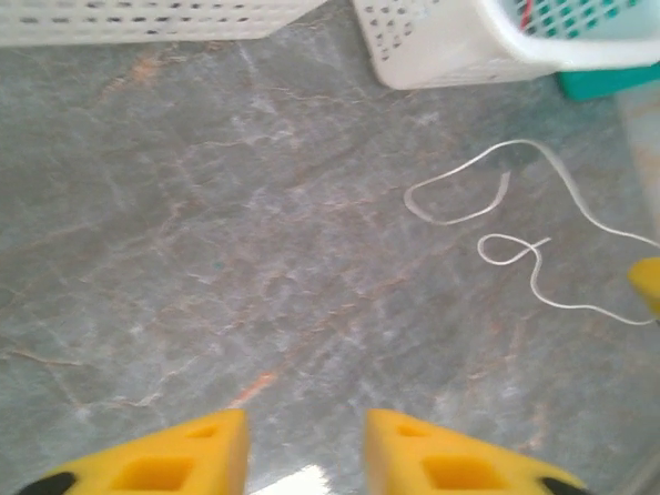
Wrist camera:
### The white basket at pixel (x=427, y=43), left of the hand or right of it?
Right

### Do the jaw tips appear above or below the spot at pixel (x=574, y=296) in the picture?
Below

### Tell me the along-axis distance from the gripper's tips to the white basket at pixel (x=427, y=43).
212 millimeters

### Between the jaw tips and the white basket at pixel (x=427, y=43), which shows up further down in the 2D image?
The jaw tips

